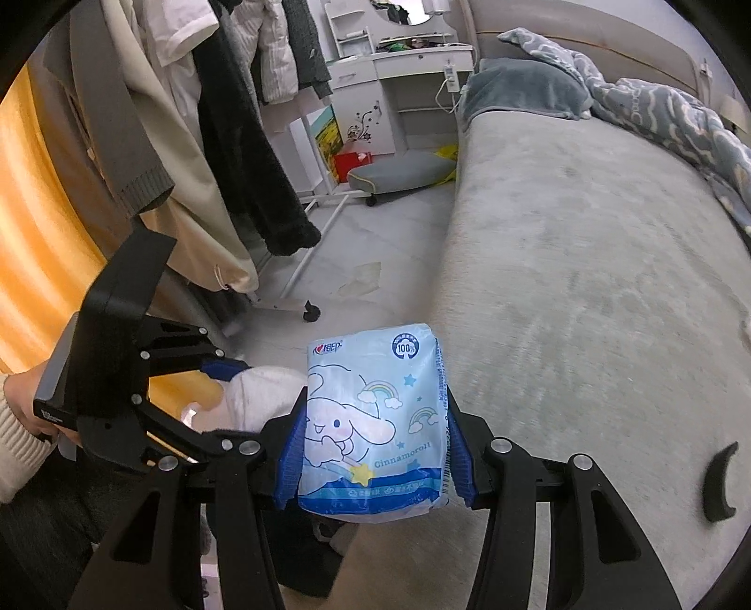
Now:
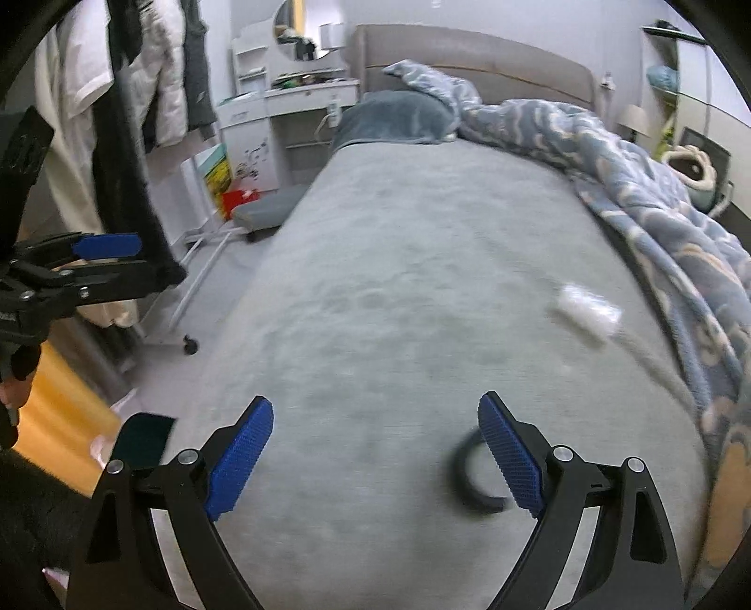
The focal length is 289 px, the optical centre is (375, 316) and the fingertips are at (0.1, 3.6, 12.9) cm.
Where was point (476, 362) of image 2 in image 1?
[701, 384]
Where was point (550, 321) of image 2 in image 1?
[741, 344]
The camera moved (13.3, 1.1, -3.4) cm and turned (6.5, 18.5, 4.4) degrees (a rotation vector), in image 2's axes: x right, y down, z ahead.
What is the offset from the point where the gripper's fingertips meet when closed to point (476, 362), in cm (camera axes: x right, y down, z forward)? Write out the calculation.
In image 1: (701, 384)
Lens distortion: too large to triangulate
Depth ≈ 18.9 cm
Right of the camera ≈ 7.0 cm
Down from the camera ≈ 3.2 cm
Offset = (right, down, depth) - fingertips = (7.0, 3.2, 18.9) - (0.1, 3.6, 12.9) = (6.9, -0.4, 6.0) cm
Would the fingertips close on that exact spot? no
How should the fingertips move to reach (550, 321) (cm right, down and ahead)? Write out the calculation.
In image 1: (741, 344)
Lens distortion: too large to triangulate
Depth ≈ 21.4 cm
Right of the camera ≈ 15.0 cm
Down from the camera ≈ 0.4 cm
Offset = (right, down, depth) - fingertips = (15.0, 0.4, 21.4) - (0.1, 3.6, 12.9) = (14.9, -3.2, 8.5) cm
Would the fingertips close on that exact spot? no
